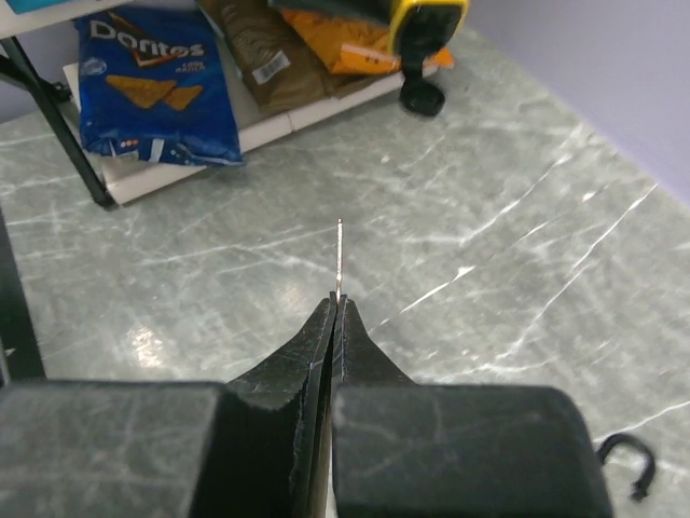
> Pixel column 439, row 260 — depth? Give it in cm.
47.0 centimetres, roughly.
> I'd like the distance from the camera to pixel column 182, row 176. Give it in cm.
Pixel column 182, row 176 sits about 51.0 centimetres away.
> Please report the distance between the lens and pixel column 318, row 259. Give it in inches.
18.5 inches from the camera.
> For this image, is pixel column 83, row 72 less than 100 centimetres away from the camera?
yes
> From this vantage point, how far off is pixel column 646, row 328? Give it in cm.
Its depth is about 43.4 centimetres.
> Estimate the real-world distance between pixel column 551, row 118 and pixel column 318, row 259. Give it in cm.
About 38.2 centimetres, straight-line.
